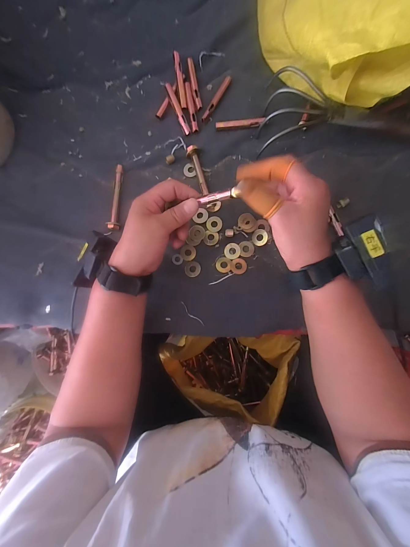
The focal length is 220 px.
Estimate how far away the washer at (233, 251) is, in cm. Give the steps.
Edges: (231, 242), (231, 260)
True size: about 2.7 cm
Size in pixels = 260 - 242 = 18 px
Depth = focal length * true size / size in pixels = 220 * 2.7 / 18 = 33.0 cm
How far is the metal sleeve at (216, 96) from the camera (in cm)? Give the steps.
Edges: (230, 76), (203, 121)
True size: about 8.6 cm
Size in pixels = sqrt((230 - 203)^2 + (121 - 76)^2) = 52 px
Depth = focal length * true size / size in pixels = 220 * 8.6 / 52 = 36.4 cm
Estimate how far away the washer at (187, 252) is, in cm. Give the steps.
Edges: (188, 244), (188, 261)
True size: about 2.6 cm
Size in pixels = 261 - 244 = 17 px
Depth = focal length * true size / size in pixels = 220 * 2.6 / 17 = 33.6 cm
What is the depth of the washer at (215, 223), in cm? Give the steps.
Edges: (206, 224), (222, 224)
True size: about 2.5 cm
Size in pixels = 222 - 206 = 16 px
Depth = focal length * true size / size in pixels = 220 * 2.5 / 16 = 34.4 cm
